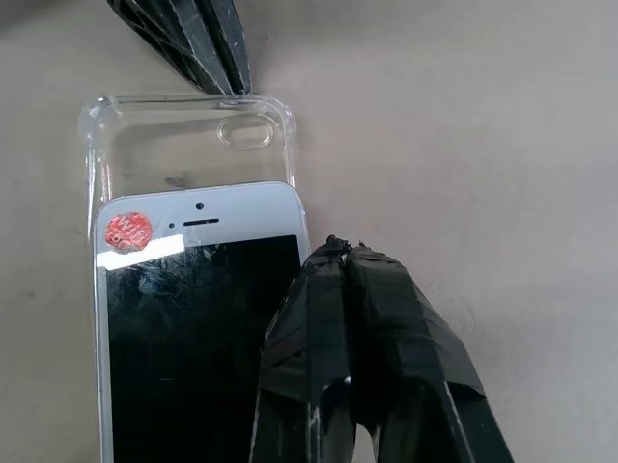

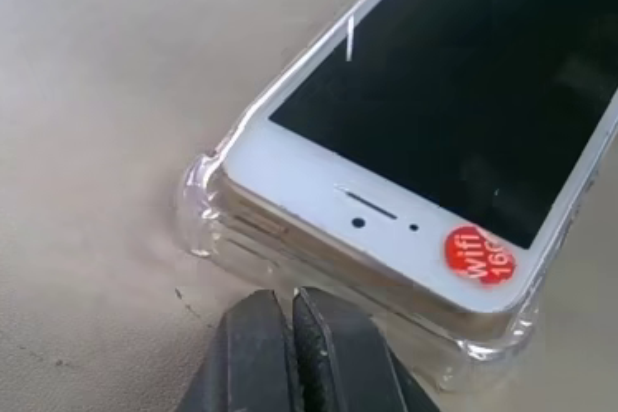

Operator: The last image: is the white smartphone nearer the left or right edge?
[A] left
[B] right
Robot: [B]
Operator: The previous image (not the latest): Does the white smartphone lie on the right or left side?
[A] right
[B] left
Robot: [B]
